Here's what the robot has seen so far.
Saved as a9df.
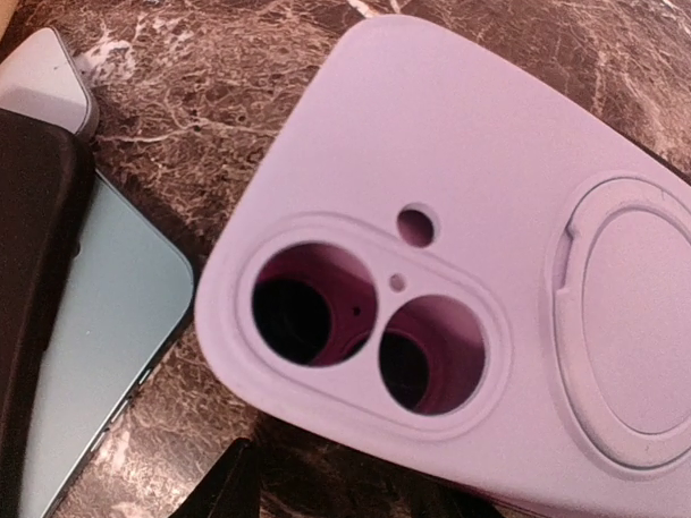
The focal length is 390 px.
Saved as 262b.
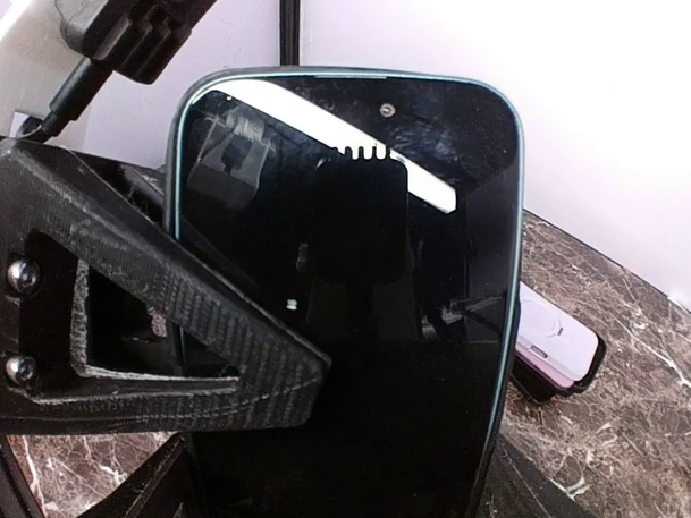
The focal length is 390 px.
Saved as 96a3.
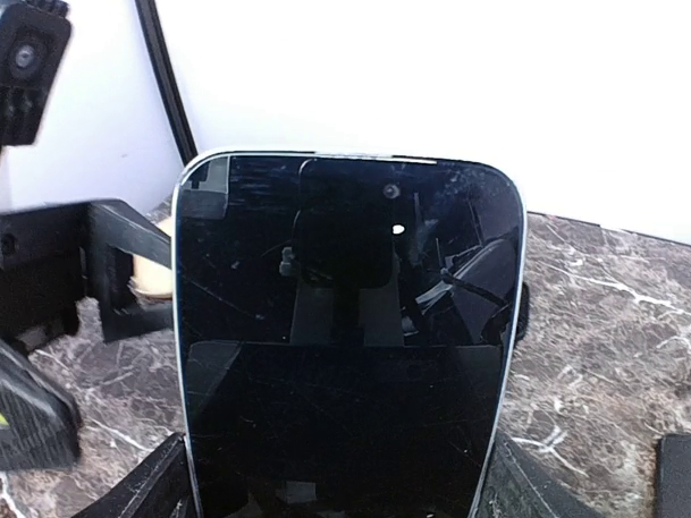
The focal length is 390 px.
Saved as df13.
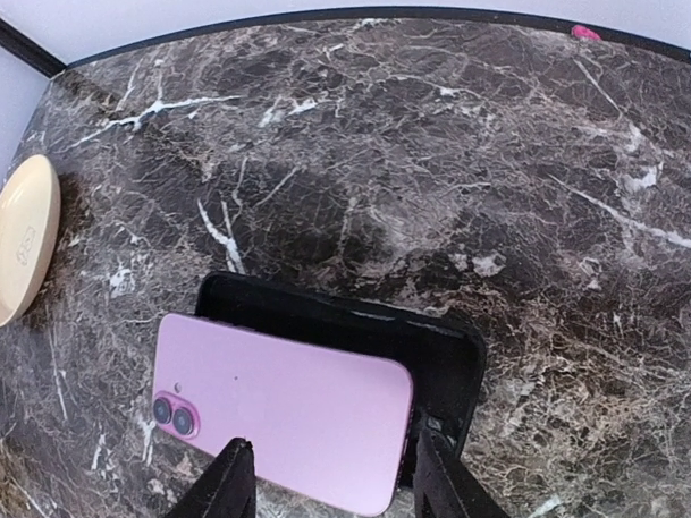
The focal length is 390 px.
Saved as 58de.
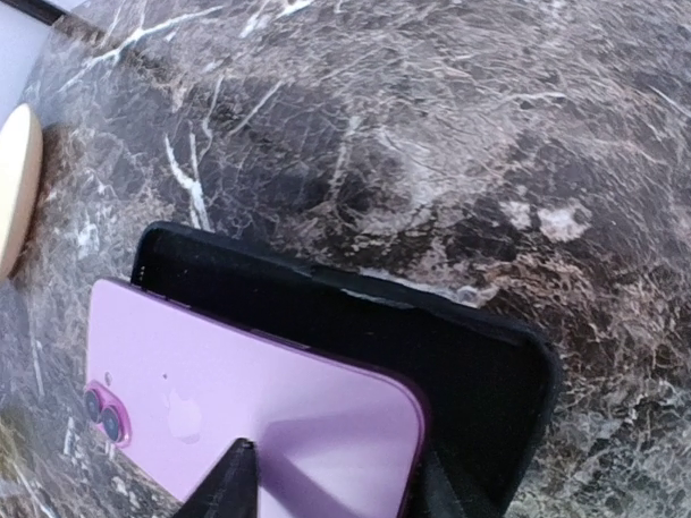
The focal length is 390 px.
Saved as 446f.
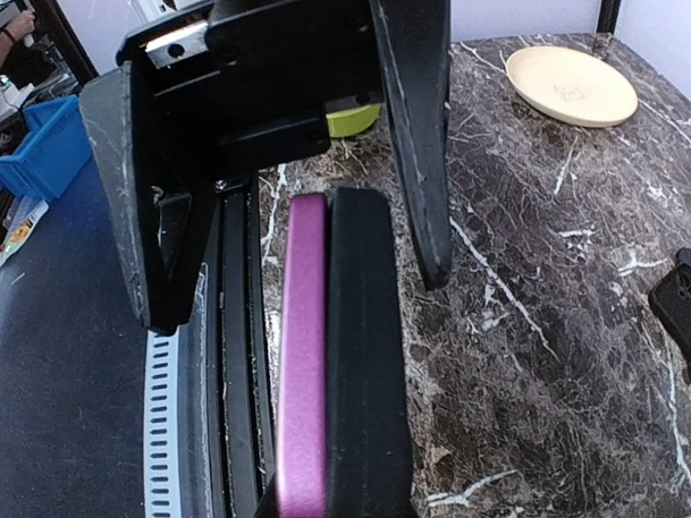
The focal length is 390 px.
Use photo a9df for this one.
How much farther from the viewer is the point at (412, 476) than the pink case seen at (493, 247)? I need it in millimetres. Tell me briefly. Around 42 millimetres deeper.
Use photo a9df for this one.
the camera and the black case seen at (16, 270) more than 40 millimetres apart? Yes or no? yes
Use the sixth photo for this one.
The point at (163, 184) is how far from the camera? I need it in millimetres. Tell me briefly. Around 119 millimetres.
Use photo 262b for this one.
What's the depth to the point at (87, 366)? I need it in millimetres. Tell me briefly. 70 millimetres or so.
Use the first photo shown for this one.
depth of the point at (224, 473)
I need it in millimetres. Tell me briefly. Depth: 74 millimetres.
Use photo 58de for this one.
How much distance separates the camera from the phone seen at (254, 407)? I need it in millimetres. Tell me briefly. Roughly 94 millimetres.
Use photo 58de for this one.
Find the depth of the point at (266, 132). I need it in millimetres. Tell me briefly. Around 160 millimetres.
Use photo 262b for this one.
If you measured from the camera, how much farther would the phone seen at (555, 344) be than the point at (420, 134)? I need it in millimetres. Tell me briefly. Something like 263 millimetres.
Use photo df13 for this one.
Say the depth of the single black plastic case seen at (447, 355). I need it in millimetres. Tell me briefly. The camera is 147 millimetres from the single black plastic case seen at (447, 355).
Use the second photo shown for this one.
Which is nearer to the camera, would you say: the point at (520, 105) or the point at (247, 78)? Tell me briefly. The point at (247, 78), by the look of it.
